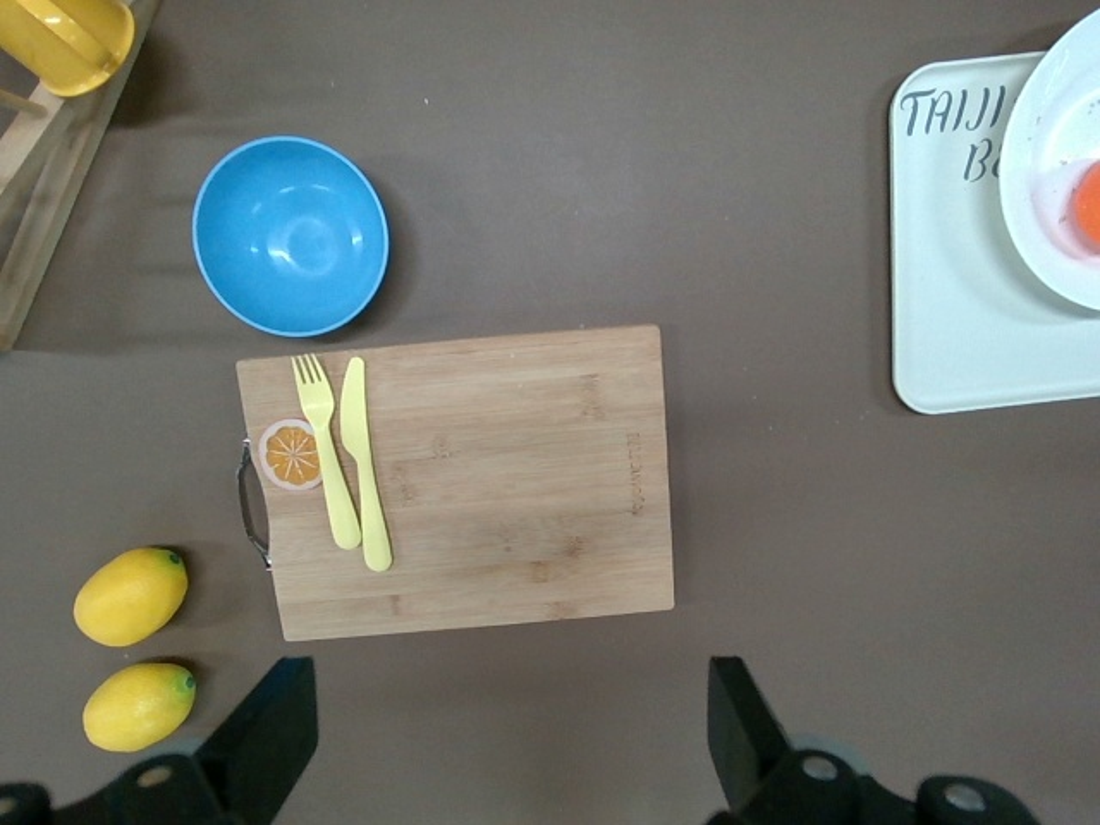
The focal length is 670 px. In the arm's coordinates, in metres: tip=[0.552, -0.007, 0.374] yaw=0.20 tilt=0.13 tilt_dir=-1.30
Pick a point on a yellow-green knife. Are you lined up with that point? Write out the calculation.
Yellow-green knife: pixel (353, 394)
Going straight down, the gripper lands at: (538, 399)
Offset right in the picture ≈ -0.144 m
Offset up in the picture ≈ 0.007 m
Picture right, in the arm's axes = (cos(yaw), sin(yaw)) = (cos(0.20), sin(0.20)) = (0.980, 0.199)
Picture up, in the arm's axes = (-sin(yaw), cos(yaw)) = (-0.199, 0.980)
Move = offset right × picture right + offset up × picture up = -0.144 × (0.980, 0.199) + 0.007 × (-0.199, 0.980) = (-0.143, -0.022) m
New position = tip + move = (0.552, -0.007) + (-0.143, -0.022) = (0.409, -0.029) m
Length of the move = √((-0.143)² + (-0.022)²) = 0.145 m
Lined up (within 0.02 m)? 0.145 ≥ 0.02, so no
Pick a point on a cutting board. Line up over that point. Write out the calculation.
Cutting board: pixel (521, 451)
Going straight down, the gripper lands at: (538, 399)
Offset right in the picture ≈ -0.013 m
Offset up in the picture ≈ -0.041 m
Picture right, in the arm's axes = (cos(yaw), sin(yaw)) = (cos(0.20), sin(0.20)) = (0.980, 0.199)
Picture up, in the arm's axes = (-sin(yaw), cos(yaw)) = (-0.199, 0.980)
Move = offset right × picture right + offset up × picture up = -0.013 × (0.980, 0.199) + (-0.041) × (-0.199, 0.980) = (-0.005, -0.043) m
New position = tip + move = (0.552, -0.007) + (-0.005, -0.043) = (0.547, -0.050) m
Length of the move = √((-0.005)² + (-0.043)²) = 0.043 m
Lined up before the move (within 0.02 m)? 0.043 ≥ 0.02, so no
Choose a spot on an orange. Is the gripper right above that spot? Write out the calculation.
Orange: pixel (287, 446)
Going straight down, the gripper lands at: (538, 399)
Offset right in the picture ≈ -0.197 m
Offset up in the picture ≈ -0.032 m
Picture right, in the arm's axes = (cos(yaw), sin(yaw)) = (cos(0.20), sin(0.20)) = (0.980, 0.199)
Picture up, in the arm's axes = (-sin(yaw), cos(yaw)) = (-0.199, 0.980)
Move = offset right × picture right + offset up × picture up = -0.197 × (0.980, 0.199) + (-0.032) × (-0.199, 0.980) = (-0.187, -0.071) m
New position = tip + move = (0.552, -0.007) + (-0.187, -0.071) = (0.365, -0.078) m
Length of the move = √((-0.187)² + (-0.071)²) = 0.200 m
Lined up (within 0.02 m)? 0.200 ≥ 0.02, so no
